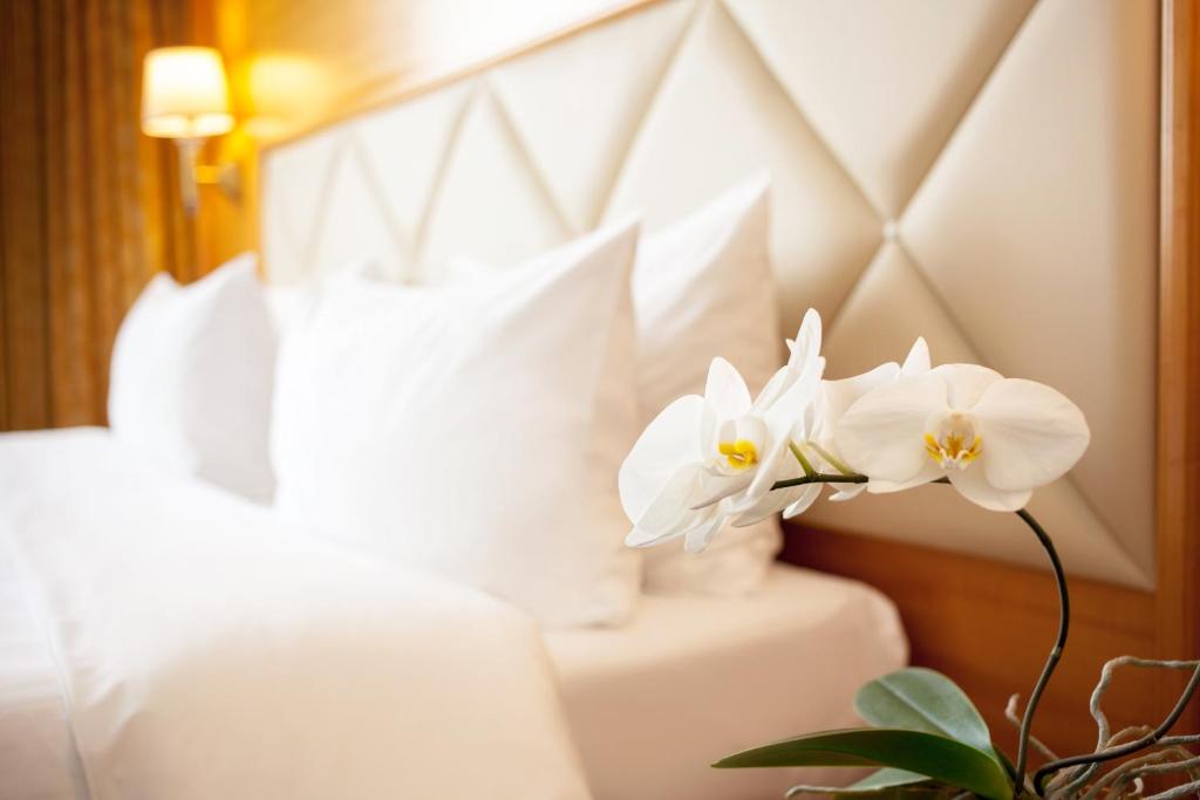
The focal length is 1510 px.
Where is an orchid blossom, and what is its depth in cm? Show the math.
Location: (963, 436)
Endpoints: (834, 431), (1089, 438)
Apparent size = √((1089 - 834)² + (438 - 431)²) = 255 px
Physical size ≈ 9.0 cm
Depth = focal length · physical size / apparent size = 1510 · 9.0 / 255 = 53.3 cm
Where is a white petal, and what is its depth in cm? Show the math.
Location: (783, 430)
Endpoints: (743, 510), (818, 357)
Apparent size = √((818 - 743)² + (510 - 357)²) = 170 px
Physical size ≈ 6.0 cm
Depth = focal length · physical size / apparent size = 1510 · 6.0 / 170 = 53.3 cm
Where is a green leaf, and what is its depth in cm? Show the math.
Location: (922, 706)
Endpoints: (861, 688), (990, 732)
Apparent size = √((990 - 861)² + (732 - 688)²) = 136 px
Physical size ≈ 5.9 cm
Depth = focal length · physical size / apparent size = 1510 · 5.9 / 136 = 65.5 cm
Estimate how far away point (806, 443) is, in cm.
54.3
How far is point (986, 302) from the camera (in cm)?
83.6
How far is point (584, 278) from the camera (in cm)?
86.1
